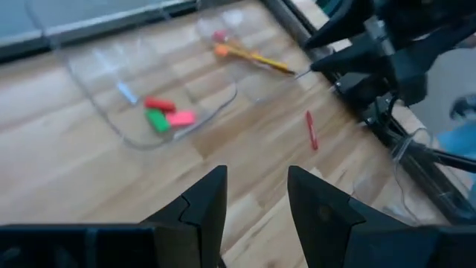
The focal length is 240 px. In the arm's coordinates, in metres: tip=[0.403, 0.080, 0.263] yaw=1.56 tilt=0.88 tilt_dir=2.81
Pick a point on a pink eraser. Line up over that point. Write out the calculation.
Pink eraser: at (182, 118)
Spot straight below the gripper: (180, 232)
Gap right in the image: about -0.016 m
Gap up in the image: about 0.175 m
Image right, in the arm's axes = (cos(yaw), sin(yaw)) = (cos(1.56), sin(1.56)) = (0.011, 1.000)
Image up, in the arm's axes = (-sin(yaw), cos(yaw)) = (-1.000, 0.011)
Move = gap right * image right + gap up * image up = -0.016 * (0.011, 1.000) + 0.175 * (-1.000, 0.011) = (-0.175, -0.014) m
New position = tip + move = (0.403, 0.080) + (-0.175, -0.014) = (0.228, 0.066) m
Distance to move = sqrt((-0.175)^2 + (-0.014)^2) = 0.176 m
Lined up before the move (within 0.02 m)? 0.176 >= 0.02, so no
